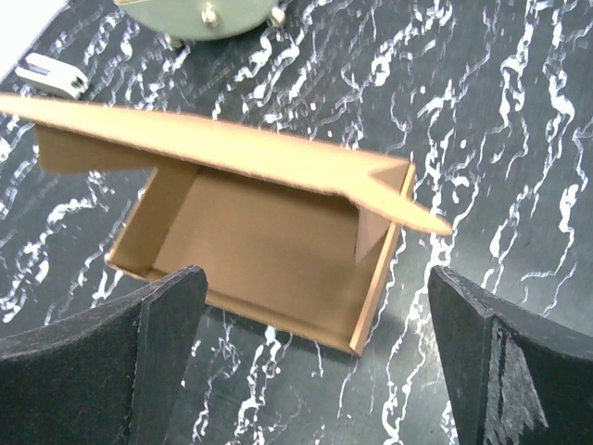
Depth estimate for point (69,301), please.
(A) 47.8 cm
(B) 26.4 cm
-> (A) 47.8 cm
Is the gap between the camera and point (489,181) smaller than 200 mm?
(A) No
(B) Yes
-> (A) No
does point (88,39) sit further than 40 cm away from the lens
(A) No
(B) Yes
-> (B) Yes
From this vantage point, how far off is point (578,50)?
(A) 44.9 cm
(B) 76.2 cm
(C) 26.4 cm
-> (A) 44.9 cm
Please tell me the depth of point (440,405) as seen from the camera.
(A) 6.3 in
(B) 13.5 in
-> (B) 13.5 in
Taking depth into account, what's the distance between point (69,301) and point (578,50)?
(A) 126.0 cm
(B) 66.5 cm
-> (B) 66.5 cm
